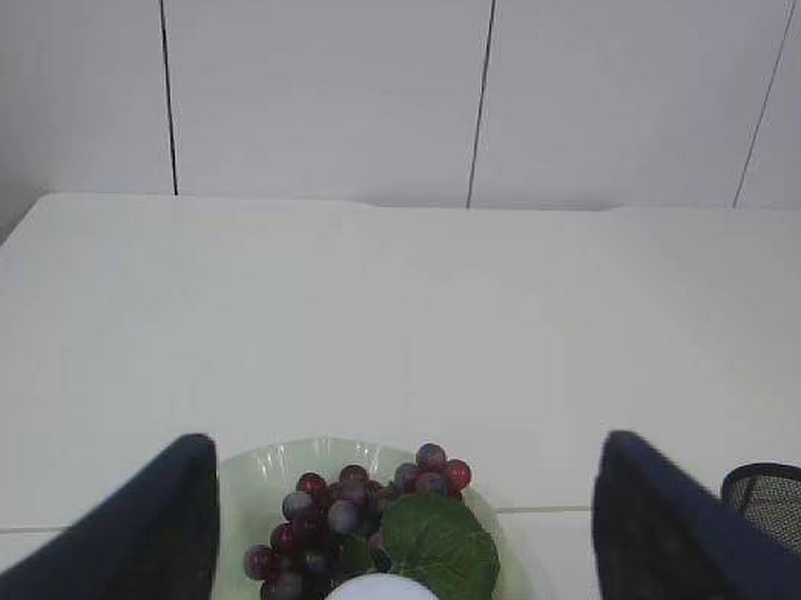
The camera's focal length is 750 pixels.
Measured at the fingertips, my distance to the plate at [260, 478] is 385mm.
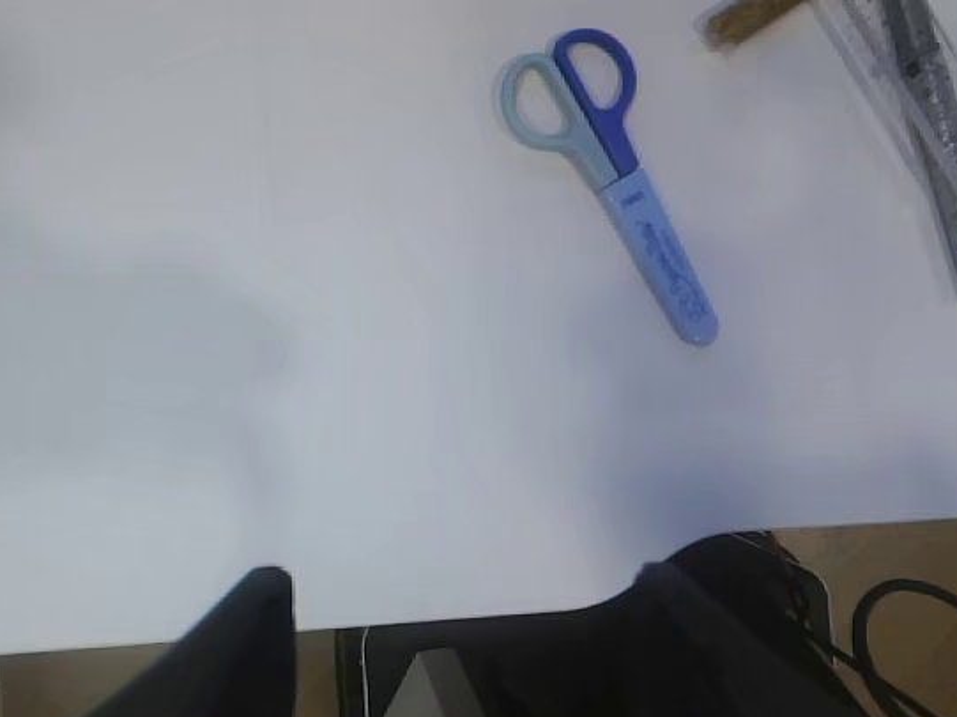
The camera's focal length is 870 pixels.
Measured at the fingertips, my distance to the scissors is 237mm.
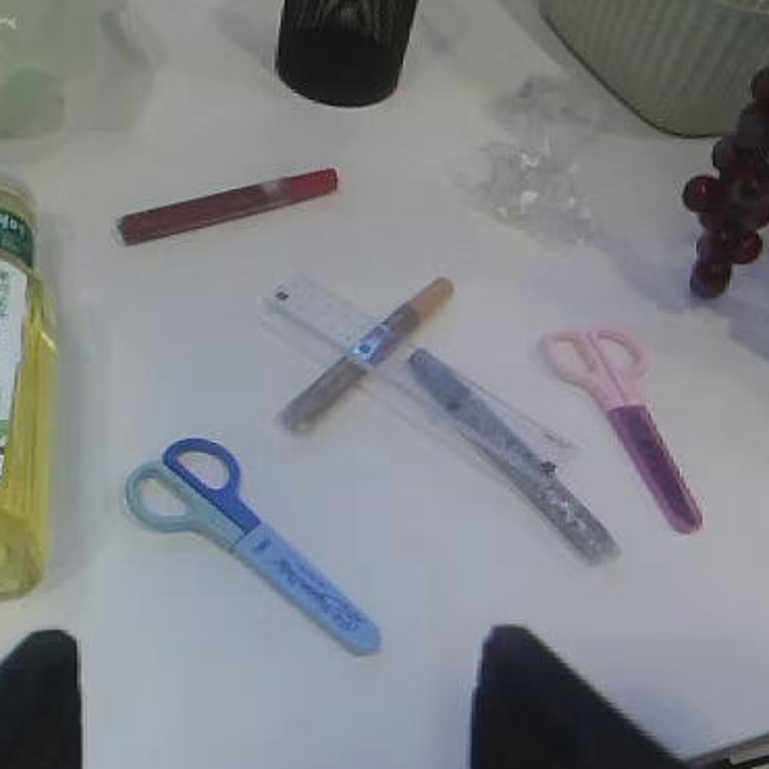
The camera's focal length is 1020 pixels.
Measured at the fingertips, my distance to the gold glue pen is 385mm.
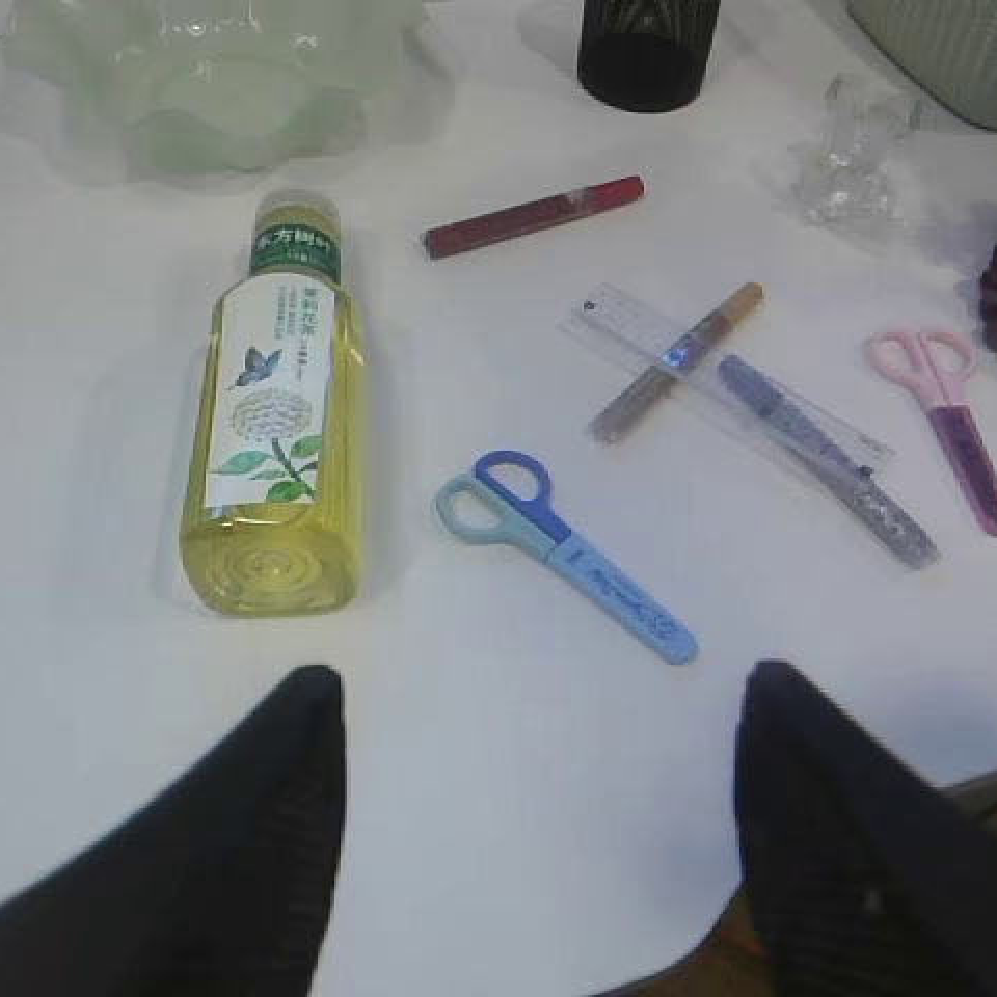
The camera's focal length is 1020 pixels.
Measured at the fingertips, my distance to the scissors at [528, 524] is 300mm.
